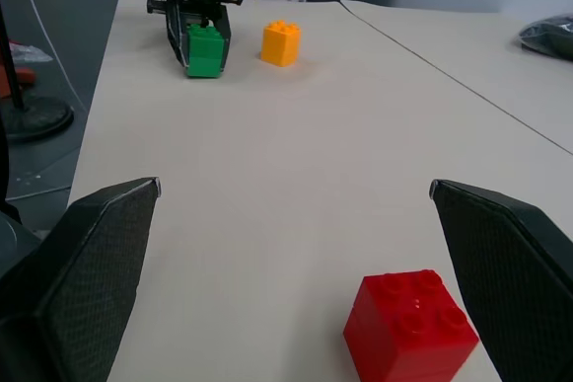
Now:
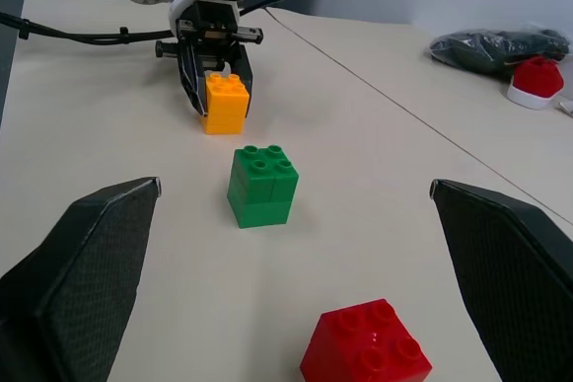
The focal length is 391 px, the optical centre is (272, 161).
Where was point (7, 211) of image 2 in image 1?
[89, 174]
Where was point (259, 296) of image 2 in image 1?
[309, 265]
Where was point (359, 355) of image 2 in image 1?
[398, 317]
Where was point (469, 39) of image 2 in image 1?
[569, 24]
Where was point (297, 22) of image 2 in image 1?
[371, 12]
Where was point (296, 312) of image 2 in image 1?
[345, 283]
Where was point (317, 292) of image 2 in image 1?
[368, 267]
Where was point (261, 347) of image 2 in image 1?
[307, 311]
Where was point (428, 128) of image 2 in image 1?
[509, 117]
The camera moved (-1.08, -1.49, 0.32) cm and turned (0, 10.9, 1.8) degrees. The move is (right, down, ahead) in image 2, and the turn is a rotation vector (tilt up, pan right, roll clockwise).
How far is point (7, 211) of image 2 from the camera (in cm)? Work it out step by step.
In image 1: (89, 174)
Lens distortion: small
With the camera's turn undone = (89, 174) rotated by (0, -10.9, -1.8) degrees = (-11, 183)
Disparity in y = 183 - 211 = -28 px
Pixels from centre = 183 - 161 = 22 px
Depth = (focal length × move down - pixels from centre × move ahead) / disparity = (391 × (-1.49) - 22 × 0.32) / (-28) = (-582.59 - 7.04) / (-28) = -589.63 / (-28) = 21.1 cm
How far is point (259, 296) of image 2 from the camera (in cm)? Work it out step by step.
In image 1: (309, 265)
Lens distortion: small
With the camera's turn undone = (309, 265) rotated by (0, -10.9, -1.8) degrees = (238, 265)
Disparity in y = 265 - 296 = -31 px
Pixels from centre = 265 - 161 = 104 px
Depth = (focal length × move down - pixels from centre × move ahead) / disparity = (391 × (-1.49) - 104 × 0.32) / (-31) = (-582.59 - 33.28) / (-31) = -615.87 / (-31) = 19.9 cm
